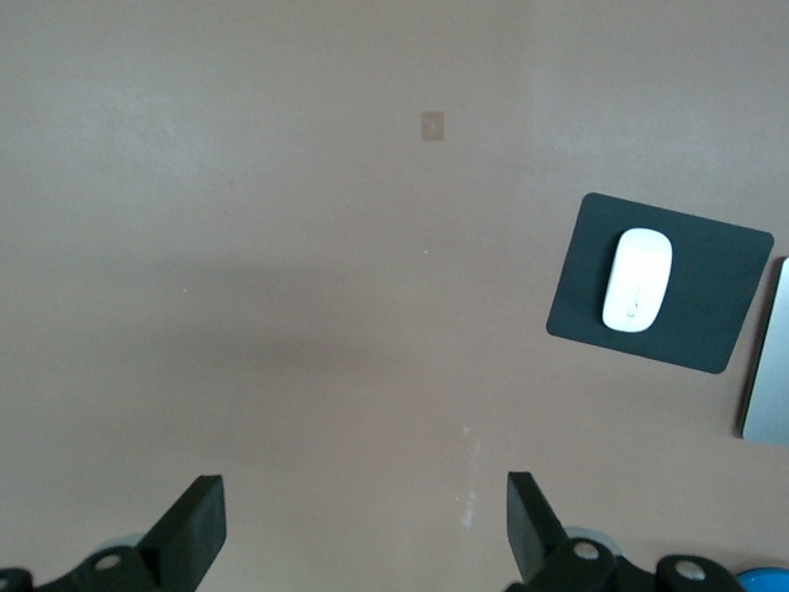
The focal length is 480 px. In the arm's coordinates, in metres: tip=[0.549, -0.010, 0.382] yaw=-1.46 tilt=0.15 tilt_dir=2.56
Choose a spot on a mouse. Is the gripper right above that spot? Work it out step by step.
Mouse: at (642, 259)
Spot straight below the gripper: (422, 286)
Error right in the image ≈ 0.235 m
Error up in the image ≈ 0.030 m
Image right, in the arm's axes = (cos(yaw), sin(yaw)) = (cos(-1.46), sin(-1.46)) = (0.111, -0.994)
Image up, in the arm's axes = (-sin(yaw), cos(yaw)) = (0.994, 0.111)
Move = error right · image right + error up · image up = 0.235 · (0.111, -0.994) + 0.030 · (0.994, 0.111) = (0.056, -0.230) m
Target = tip + move = (0.549, -0.010) + (0.056, -0.230) = (0.605, -0.240) m
Distance to move = √(0.056² + (-0.230)²) = 0.237 m
Lined up (within 0.02 m)? 0.237 ≥ 0.02, so no
